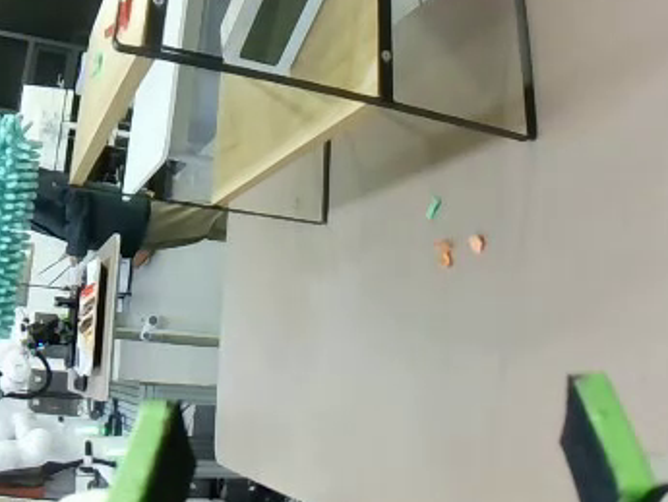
Who's farther from the camera here, the point at [452, 473] or the point at [585, 86]?
the point at [452, 473]
Who's farther from the camera here, the point at [330, 157] or the point at [384, 37]?
the point at [330, 157]
Who's farther from the camera here, the point at [413, 342] or the shelf at [349, 43]?
the point at [413, 342]
Who's farther from the camera here, the point at [661, 14] or the point at [545, 146]?
the point at [545, 146]
Estimate the real-world distance between the point at [661, 14] and the shelf at [349, 43]. Answer in mm. A rough figure will do.
about 249 mm
